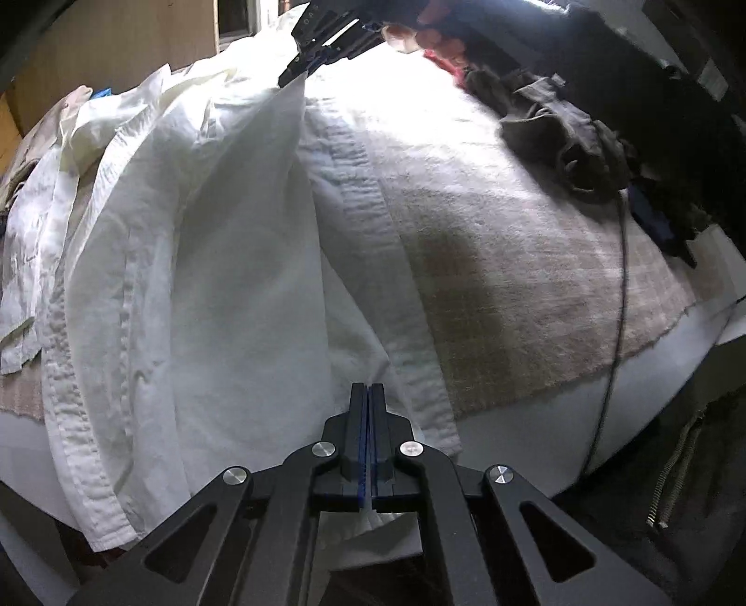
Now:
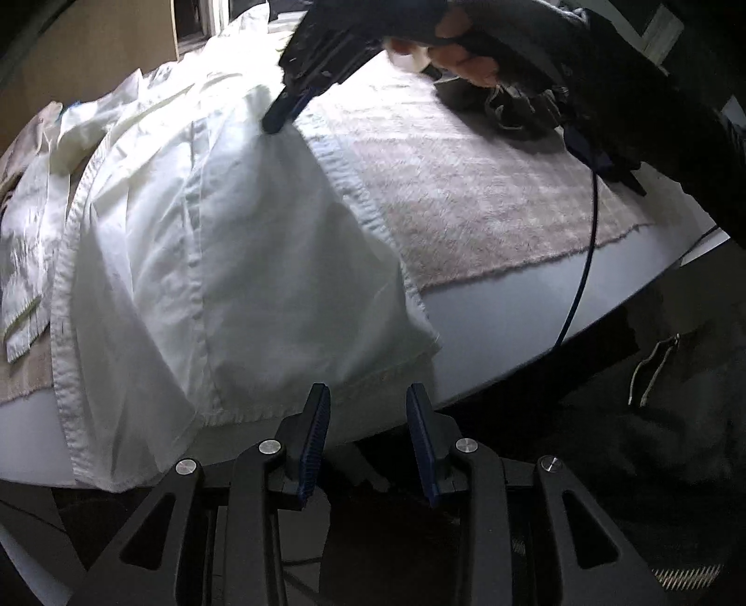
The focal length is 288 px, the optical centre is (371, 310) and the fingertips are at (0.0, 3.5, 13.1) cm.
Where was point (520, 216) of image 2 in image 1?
[583, 313]
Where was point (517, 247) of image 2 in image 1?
[575, 356]
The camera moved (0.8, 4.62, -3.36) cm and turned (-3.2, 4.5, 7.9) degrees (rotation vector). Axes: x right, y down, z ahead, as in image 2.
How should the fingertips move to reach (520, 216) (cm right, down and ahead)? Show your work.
In image 1: (583, 313)
Lens distortion: too large to triangulate
Depth by eye ≈ 18.7 cm
Right of the camera ≈ 11.2 cm
Down from the camera ≈ -7.0 cm
Offset = (right, down, depth) - fingertips = (11.2, -7.0, 18.7) - (0.0, 3.5, 13.1) = (11.2, -10.5, 5.6) cm
Between the fingers? no
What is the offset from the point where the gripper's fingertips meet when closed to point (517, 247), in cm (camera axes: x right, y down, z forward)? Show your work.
In image 1: (575, 356)
Lens distortion: too large to triangulate
Depth by eye ≈ 17.7 cm
Right of the camera ≈ 10.1 cm
Down from the camera ≈ -4.4 cm
Offset = (right, down, depth) - fingertips = (10.1, -4.4, 17.7) - (0.0, 3.5, 13.1) = (10.1, -7.9, 4.6) cm
Between the fingers? no
